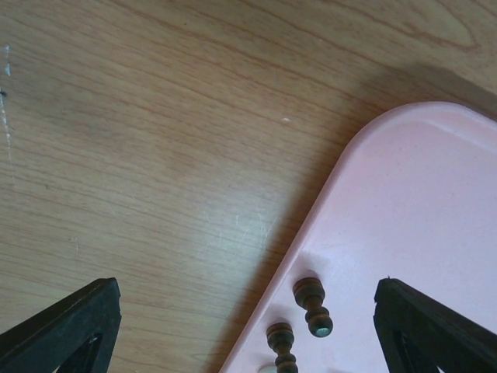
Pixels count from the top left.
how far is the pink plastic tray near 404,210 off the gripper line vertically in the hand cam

up by 1mm

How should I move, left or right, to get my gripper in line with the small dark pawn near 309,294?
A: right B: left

A: right

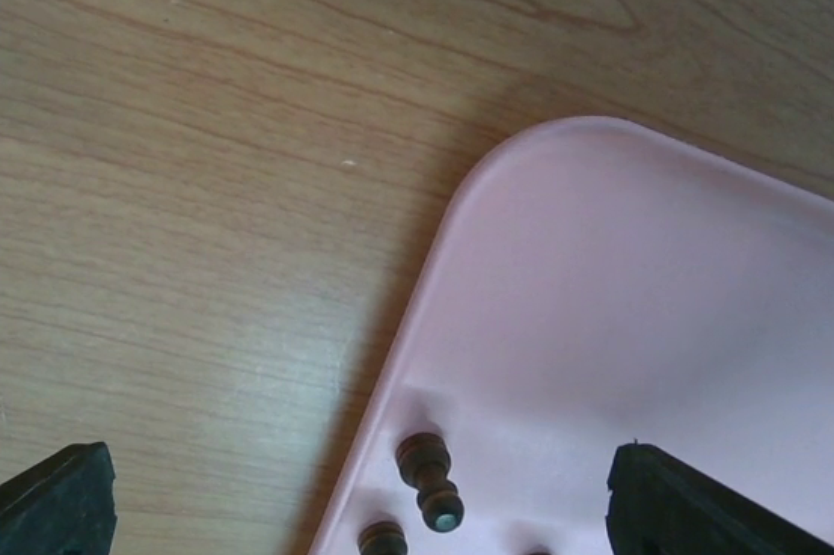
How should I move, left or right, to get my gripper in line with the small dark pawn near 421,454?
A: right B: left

A: right

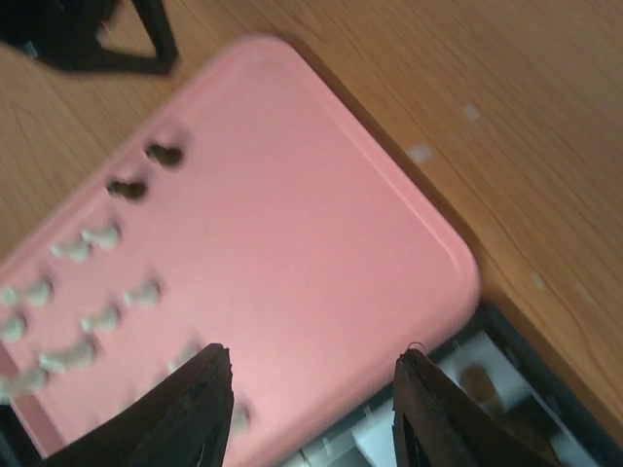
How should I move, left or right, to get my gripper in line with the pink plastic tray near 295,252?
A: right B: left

B: left

